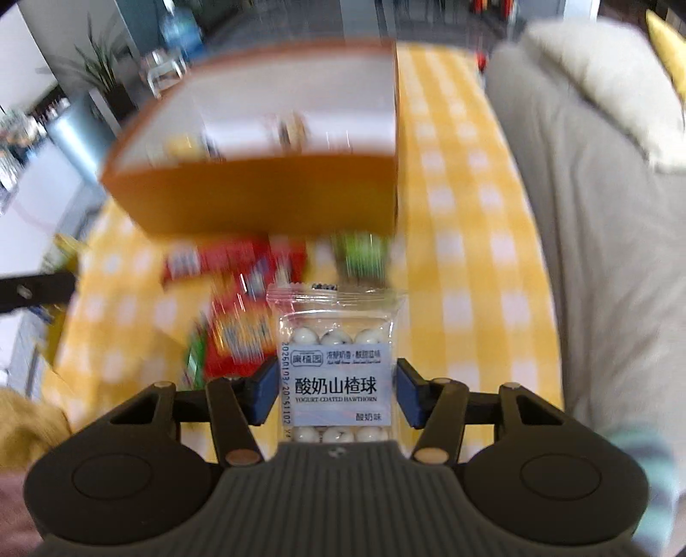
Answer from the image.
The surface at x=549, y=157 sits 455mm from the camera.
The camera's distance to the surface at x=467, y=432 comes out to 219mm.
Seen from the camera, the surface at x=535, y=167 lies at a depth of 499mm.
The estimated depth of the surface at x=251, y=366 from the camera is 243mm.
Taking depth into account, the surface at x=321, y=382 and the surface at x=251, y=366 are 128mm apart.
